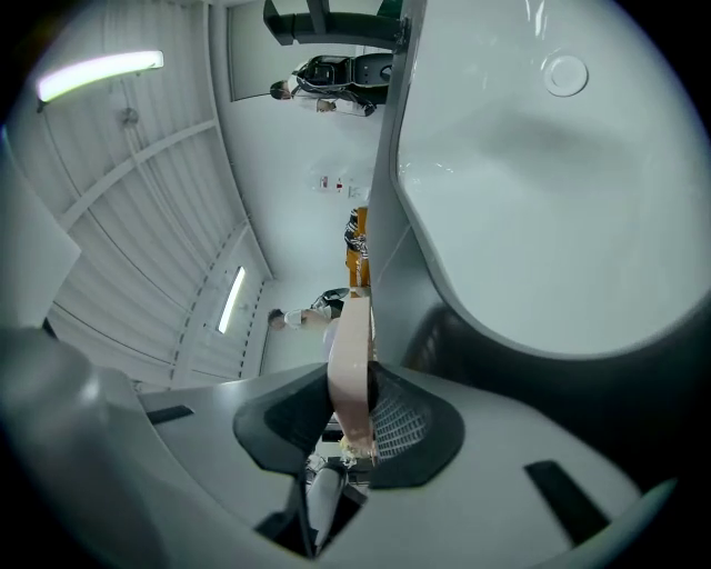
Camera-to-point (367, 152) range? Round it.
2.2 m
Camera-to-point (259, 288) range? Round it.
4.2 m
Next: point (342, 252) or point (341, 147), which is closer to the camera?
Point (341, 147)
Estimate how far from the lens point (364, 180) is. Round it.
2.3 m
What distance is point (296, 248) from the camera at? Round it.
3.8 m
Between point (258, 278) and point (367, 152), how far is it? Round it.
3.9 m
Between point (296, 248) and point (364, 180), what's the distance? Round it.
2.3 m
